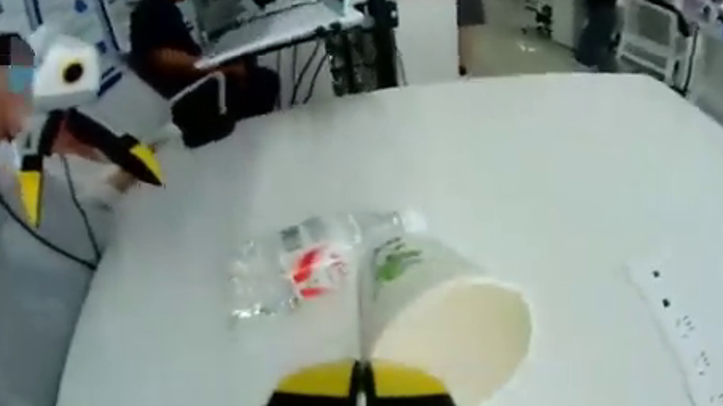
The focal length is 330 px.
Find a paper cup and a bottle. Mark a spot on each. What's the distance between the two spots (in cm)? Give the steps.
Paper cup: at (435, 316), depth ≈ 10.4 cm
Bottle: at (295, 265), depth ≈ 23.6 cm
Offset in the image plane ≈ 7.0 cm
Depth offset = 23.6 - 10.4 = 13.2 cm
Total distance = √(offset in the image plane² + depth offset²) = √(7.0² + 13.2²) = 14.9 cm
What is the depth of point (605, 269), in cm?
24.0
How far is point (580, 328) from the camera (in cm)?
20.8
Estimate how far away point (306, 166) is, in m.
0.42
